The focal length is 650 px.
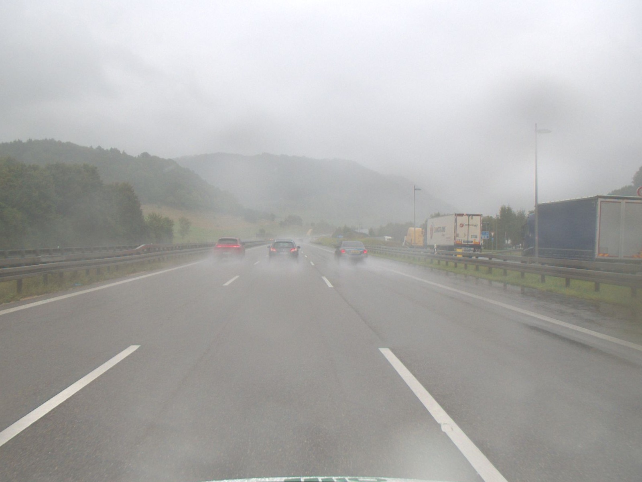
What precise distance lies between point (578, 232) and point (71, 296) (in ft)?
88.3

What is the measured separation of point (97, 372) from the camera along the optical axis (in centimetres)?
730

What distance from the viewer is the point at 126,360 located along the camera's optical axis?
8.14 meters

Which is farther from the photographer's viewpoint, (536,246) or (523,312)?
(536,246)

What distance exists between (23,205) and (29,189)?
3.06m

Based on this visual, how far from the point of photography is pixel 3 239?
65.4m

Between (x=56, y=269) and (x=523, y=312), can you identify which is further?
(x=56, y=269)

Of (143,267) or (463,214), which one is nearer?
(143,267)

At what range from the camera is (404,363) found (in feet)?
26.4

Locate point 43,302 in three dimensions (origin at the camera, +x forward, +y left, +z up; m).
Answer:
(15.16, 6.57, -1.39)

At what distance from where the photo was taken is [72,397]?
247 inches

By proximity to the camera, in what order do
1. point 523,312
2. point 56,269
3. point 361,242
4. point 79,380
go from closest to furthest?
point 79,380
point 523,312
point 56,269
point 361,242

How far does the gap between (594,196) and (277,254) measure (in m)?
16.8

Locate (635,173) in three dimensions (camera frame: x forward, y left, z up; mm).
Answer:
(32317, -15440, 3151)

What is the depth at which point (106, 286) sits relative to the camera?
2038 centimetres

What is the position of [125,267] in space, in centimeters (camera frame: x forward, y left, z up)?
(2805, 853, -111)

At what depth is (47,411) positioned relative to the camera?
571 cm

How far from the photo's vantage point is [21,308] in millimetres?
13768

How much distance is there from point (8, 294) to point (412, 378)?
1310cm

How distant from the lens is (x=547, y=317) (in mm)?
13201

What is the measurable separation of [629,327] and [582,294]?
1629 cm

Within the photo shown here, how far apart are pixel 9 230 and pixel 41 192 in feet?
37.6

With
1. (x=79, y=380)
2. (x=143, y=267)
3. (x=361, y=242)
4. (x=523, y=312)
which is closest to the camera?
(x=79, y=380)
